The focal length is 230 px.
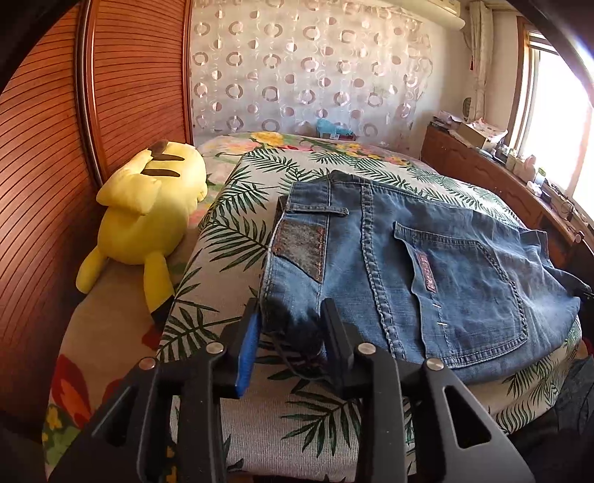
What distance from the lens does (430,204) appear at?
23.3 cm

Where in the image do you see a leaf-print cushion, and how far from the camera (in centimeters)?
(230, 222), 24.0 centimeters

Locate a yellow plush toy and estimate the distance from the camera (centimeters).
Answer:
(148,215), 38.2 centimeters

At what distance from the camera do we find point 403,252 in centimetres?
19.0

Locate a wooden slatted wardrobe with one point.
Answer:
(48, 149)

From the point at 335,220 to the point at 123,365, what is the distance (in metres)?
0.434

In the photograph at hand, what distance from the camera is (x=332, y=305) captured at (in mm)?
107

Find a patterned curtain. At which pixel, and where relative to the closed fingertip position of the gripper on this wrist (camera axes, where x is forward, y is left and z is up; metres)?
(308, 67), offset (1.337, -0.145, 1.556)

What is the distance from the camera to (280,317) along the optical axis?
0.375 feet

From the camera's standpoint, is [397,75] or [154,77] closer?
[154,77]

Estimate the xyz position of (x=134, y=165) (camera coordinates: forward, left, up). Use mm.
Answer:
(411, 357, 192)

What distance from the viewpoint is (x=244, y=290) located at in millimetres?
180

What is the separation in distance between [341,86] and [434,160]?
1081 mm

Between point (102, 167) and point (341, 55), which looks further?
point (341, 55)

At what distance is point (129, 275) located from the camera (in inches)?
17.20

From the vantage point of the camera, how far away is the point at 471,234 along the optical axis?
0.218m

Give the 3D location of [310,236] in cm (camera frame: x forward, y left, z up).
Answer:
(18.4, -1.5, 1.1)

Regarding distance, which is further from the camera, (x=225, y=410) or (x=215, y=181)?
(x=215, y=181)

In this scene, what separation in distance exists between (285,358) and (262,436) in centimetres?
5.6

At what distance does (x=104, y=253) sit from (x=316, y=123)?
193.7cm

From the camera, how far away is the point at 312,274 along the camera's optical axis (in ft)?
0.510
